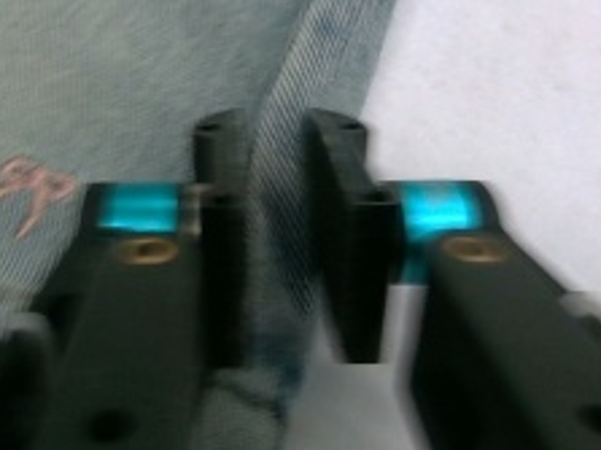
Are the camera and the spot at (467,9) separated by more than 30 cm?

no

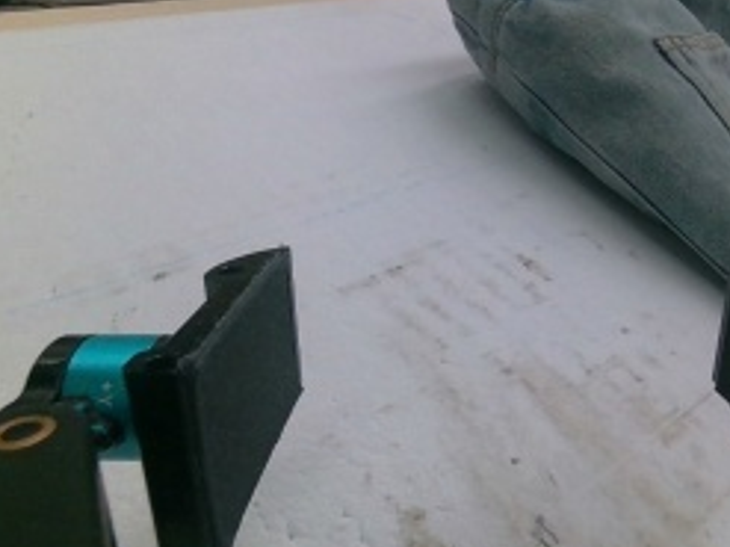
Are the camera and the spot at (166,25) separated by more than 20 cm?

yes

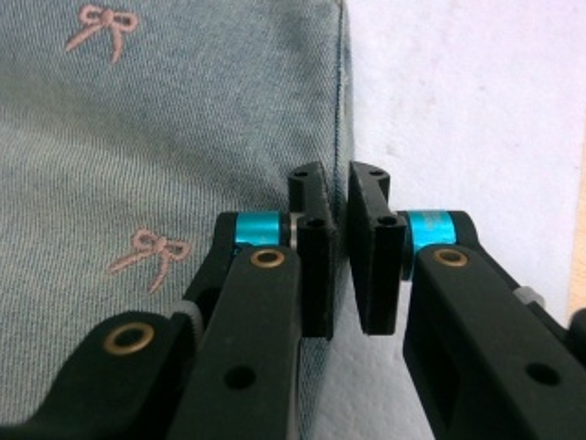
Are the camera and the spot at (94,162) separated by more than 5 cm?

yes

